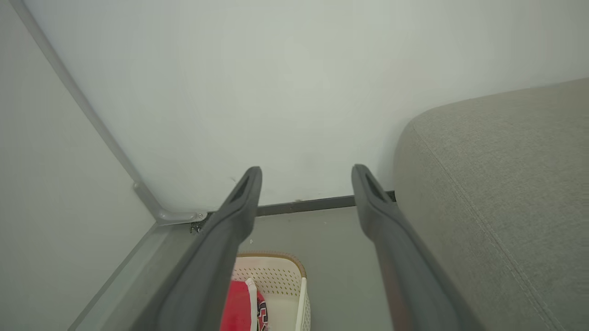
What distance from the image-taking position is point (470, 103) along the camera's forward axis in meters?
0.426

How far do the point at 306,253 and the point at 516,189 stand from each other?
51.4 cm

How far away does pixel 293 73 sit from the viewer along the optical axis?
52.7 centimetres

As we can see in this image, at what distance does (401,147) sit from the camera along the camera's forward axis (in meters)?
0.476

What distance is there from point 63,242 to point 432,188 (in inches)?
32.67

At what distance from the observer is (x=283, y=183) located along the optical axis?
28.59 inches

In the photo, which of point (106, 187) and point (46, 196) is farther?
point (106, 187)

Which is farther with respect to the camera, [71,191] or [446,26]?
[71,191]

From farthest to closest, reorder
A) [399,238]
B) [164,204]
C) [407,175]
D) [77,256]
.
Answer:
[164,204]
[77,256]
[407,175]
[399,238]

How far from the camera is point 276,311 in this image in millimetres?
521

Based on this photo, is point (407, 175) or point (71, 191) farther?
point (71, 191)

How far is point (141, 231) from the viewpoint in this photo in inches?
29.68

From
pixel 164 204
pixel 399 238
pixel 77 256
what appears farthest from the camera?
pixel 164 204

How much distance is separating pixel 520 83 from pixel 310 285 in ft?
2.169

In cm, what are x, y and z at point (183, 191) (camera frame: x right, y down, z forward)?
(-39.3, 10.1, 79.4)

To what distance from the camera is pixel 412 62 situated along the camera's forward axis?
479 millimetres

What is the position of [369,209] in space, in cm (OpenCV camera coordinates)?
(2.6, 1.7, 8.1)

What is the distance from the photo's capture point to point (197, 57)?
20.97 inches

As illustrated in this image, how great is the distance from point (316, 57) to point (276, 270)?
482mm

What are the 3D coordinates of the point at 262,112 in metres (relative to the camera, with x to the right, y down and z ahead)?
(-0.085, -0.129, 0.593)

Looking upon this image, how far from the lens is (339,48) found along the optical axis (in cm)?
48.4

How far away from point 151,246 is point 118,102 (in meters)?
0.489

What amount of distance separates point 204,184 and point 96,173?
0.299 metres
